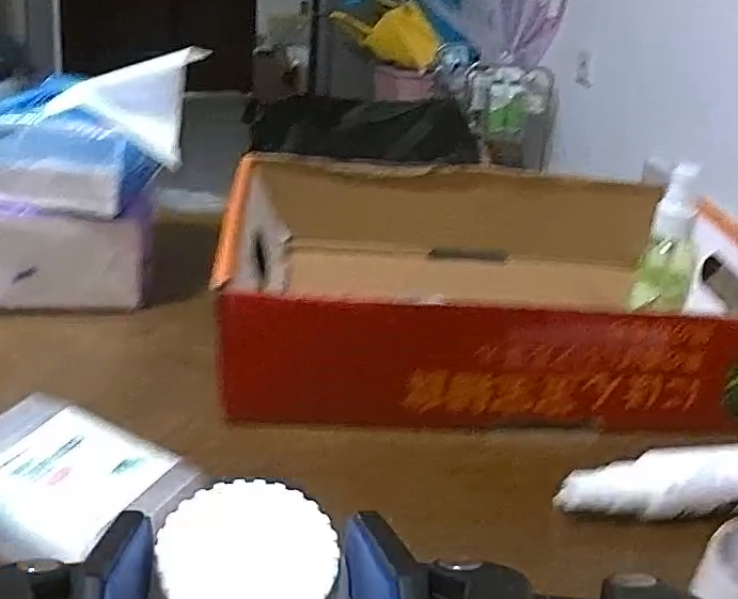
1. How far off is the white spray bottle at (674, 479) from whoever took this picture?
0.320 m.
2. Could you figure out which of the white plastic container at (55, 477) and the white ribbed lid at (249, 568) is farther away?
The white plastic container.
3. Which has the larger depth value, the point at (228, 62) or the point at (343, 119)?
The point at (228, 62).
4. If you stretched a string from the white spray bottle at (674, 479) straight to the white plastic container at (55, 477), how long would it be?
0.250 m.
